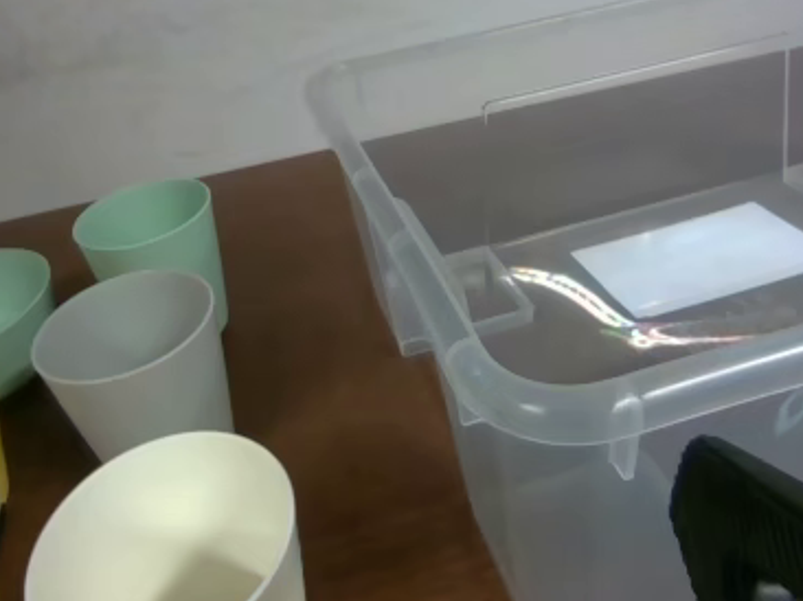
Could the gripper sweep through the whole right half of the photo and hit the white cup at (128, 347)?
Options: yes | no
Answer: no
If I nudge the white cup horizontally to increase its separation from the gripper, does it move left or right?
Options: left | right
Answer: left
